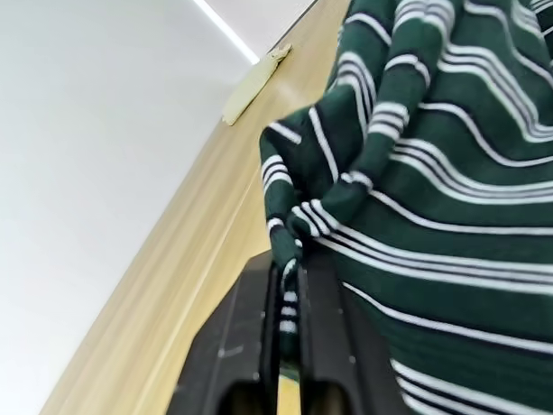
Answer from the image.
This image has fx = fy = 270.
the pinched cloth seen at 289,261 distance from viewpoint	7 centimetres
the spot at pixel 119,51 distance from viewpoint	61 centimetres
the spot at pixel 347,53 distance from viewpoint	10 centimetres
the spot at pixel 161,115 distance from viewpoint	64 centimetres
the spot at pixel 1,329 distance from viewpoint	42 centimetres
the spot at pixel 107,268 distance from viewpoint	53 centimetres
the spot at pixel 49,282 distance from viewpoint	47 centimetres
